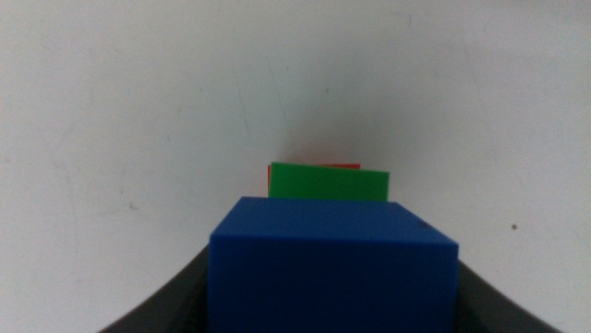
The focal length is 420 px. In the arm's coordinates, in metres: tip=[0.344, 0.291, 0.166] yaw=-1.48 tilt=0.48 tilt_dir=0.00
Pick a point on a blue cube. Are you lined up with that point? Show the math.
Blue cube: at (332, 269)
Going straight down, the gripper lands at: (315, 281)
Offset right in the image ≈ 0.002 m
Offset up in the image ≈ 0.006 m
Image right, in the arm's axes = (cos(yaw), sin(yaw)) = (cos(-1.48), sin(-1.48)) = (0.091, -0.996)
Image up, in the arm's axes = (-sin(yaw), cos(yaw)) = (0.996, 0.091)
Move = offset right × image right + offset up × image up = 0.002 × (0.091, -0.996) + 0.006 × (0.996, 0.091) = (0.006, -0.001) m
New position = tip + move = (0.344, 0.291) + (0.006, -0.001) = (0.350, 0.290) m
Length of the move = √(0.006² + (-0.001)²) = 0.006 m
Lined up (within 0.02 m)? 0.006 < 0.02, so yes
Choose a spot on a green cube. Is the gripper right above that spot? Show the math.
Green cube: at (328, 181)
Going straight down, the gripper lands at: (315, 281)
Offset right in the image ≈ 0.011 m
Offset up in the image ≈ 0.034 m
Image right, in the arm's axes = (cos(yaw), sin(yaw)) = (cos(-1.48), sin(-1.48)) = (0.091, -0.996)
Image up, in the arm's axes = (-sin(yaw), cos(yaw)) = (0.996, 0.091)
Move = offset right × image right + offset up × image up = 0.011 × (0.091, -0.996) + 0.034 × (0.996, 0.091) = (0.035, -0.008) m
New position = tip + move = (0.344, 0.291) + (0.035, -0.008) = (0.379, 0.283) m
Length of the move = √(0.035² + (-0.008)²) = 0.036 m
Lined up (within 0.02 m)? 0.036 ≥ 0.02, so no
